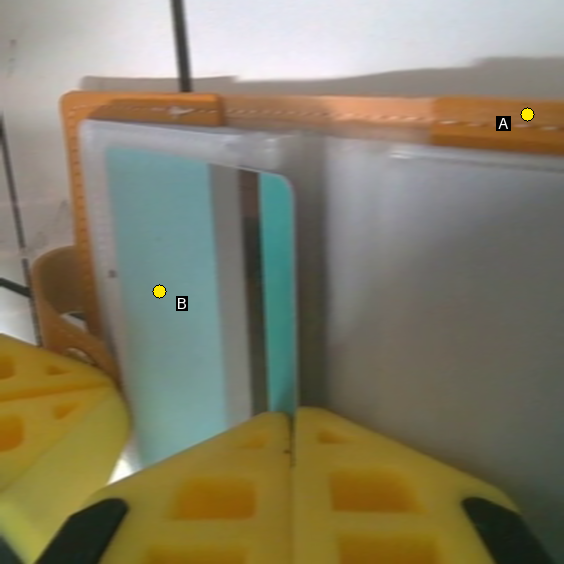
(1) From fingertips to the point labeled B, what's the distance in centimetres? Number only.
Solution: 4.0
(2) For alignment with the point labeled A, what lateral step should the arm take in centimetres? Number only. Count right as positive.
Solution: 2.7
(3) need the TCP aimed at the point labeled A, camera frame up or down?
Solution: up
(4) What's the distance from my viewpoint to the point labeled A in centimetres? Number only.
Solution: 6.4
